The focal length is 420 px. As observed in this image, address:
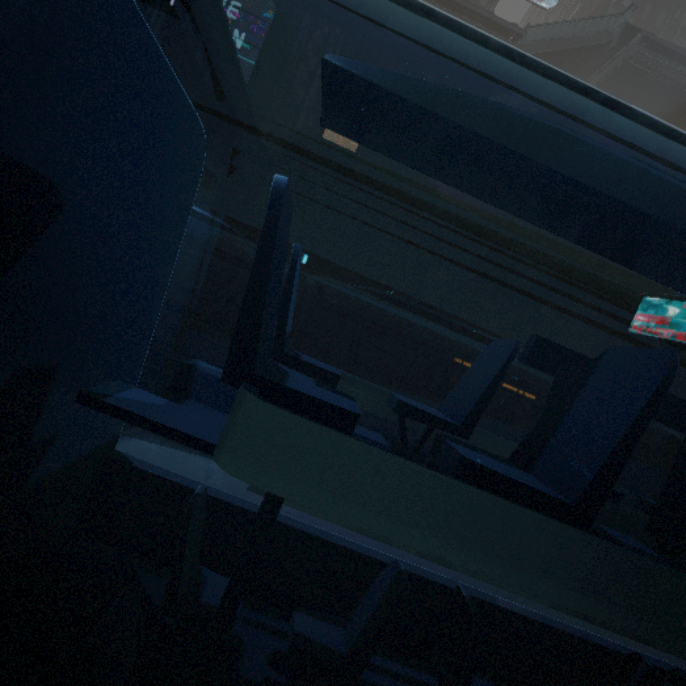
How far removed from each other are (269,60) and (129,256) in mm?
42136

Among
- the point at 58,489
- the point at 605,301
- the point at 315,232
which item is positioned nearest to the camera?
the point at 58,489

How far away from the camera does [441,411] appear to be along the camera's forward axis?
3.10 meters

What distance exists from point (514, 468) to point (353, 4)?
3356 cm

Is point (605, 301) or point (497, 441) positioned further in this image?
point (605, 301)

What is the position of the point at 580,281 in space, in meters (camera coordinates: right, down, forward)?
(14.82, -3.77, 26.91)

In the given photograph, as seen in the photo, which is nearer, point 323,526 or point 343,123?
point 343,123

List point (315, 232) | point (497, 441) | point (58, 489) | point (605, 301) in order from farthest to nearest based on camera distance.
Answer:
point (605, 301) → point (315, 232) → point (497, 441) → point (58, 489)

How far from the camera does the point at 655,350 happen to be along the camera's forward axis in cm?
166

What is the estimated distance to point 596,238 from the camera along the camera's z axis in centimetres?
248

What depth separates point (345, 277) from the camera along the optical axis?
2546cm

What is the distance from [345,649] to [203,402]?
2071 mm

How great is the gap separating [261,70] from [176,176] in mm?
38822

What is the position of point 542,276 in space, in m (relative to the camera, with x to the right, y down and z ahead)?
(12.33, -4.06, 26.64)

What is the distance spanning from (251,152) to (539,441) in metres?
25.9

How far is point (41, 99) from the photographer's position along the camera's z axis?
1519 millimetres

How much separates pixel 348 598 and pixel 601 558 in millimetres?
2961

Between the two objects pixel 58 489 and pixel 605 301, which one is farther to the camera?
pixel 605 301

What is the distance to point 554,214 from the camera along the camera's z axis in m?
2.41

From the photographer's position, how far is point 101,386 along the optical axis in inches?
63.9

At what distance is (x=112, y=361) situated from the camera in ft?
9.42

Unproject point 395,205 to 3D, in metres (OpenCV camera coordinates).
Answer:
(3.13, -8.23, 25.97)

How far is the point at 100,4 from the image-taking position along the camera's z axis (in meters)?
1.63
